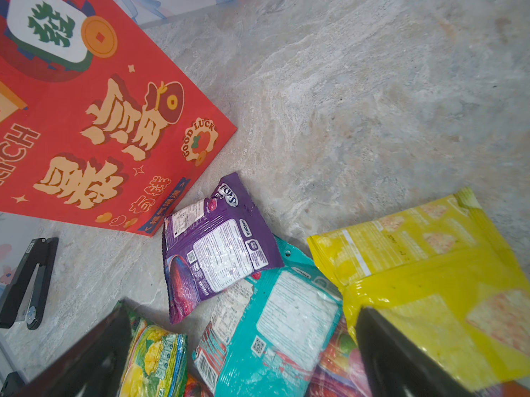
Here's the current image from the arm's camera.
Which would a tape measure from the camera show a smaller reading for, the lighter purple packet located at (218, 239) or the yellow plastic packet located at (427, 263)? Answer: the yellow plastic packet
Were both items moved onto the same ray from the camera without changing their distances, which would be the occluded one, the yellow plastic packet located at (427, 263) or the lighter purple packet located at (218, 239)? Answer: the lighter purple packet
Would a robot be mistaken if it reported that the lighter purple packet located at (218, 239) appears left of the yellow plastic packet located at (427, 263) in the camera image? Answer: no
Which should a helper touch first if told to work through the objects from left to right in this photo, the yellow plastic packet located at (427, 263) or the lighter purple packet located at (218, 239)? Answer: the lighter purple packet
